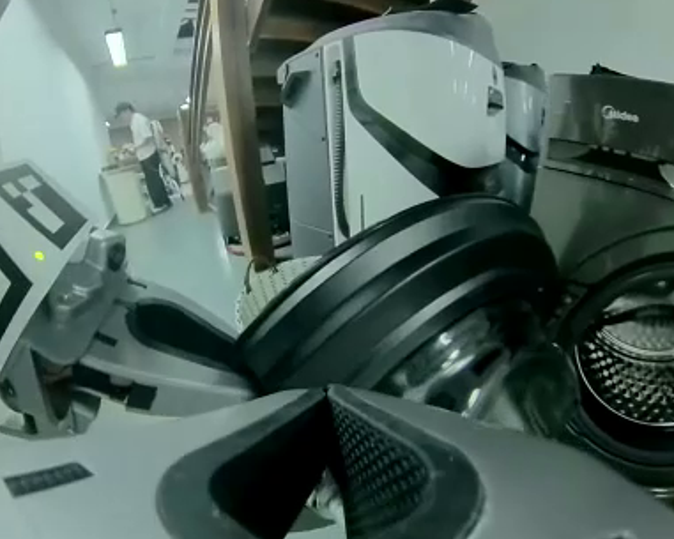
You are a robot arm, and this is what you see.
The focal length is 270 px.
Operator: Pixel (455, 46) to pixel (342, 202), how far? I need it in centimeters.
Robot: 48.4 centimeters
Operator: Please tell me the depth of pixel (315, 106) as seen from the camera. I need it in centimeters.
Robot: 67.5 centimeters
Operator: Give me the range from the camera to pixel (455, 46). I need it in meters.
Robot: 0.464 meters
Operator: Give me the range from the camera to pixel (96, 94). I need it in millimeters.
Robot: 2378 millimeters
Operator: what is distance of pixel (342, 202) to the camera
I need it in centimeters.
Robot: 74.3 centimeters
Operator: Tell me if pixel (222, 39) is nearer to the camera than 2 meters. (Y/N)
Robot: Y
